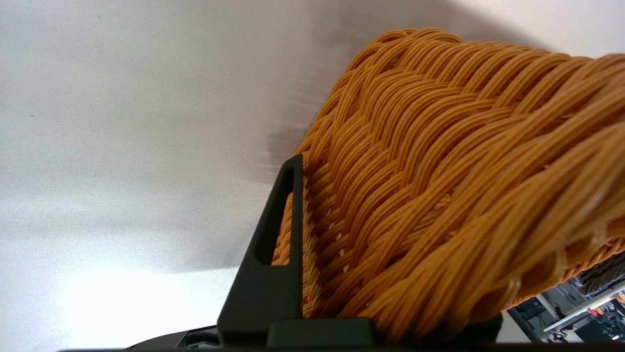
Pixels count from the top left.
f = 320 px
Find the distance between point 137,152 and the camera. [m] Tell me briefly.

It's 0.142 meters away.

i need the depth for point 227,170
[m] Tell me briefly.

I'd say 0.169 meters.

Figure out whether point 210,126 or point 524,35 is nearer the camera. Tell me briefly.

Point 210,126 is in front.

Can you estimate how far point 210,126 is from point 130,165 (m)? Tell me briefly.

About 0.041 meters, straight-line.

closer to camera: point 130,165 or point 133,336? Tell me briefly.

The closer one is point 130,165.

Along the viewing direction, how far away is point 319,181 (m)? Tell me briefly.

I'd estimate 0.116 meters.

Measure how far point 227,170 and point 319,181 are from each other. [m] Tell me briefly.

~0.072 meters

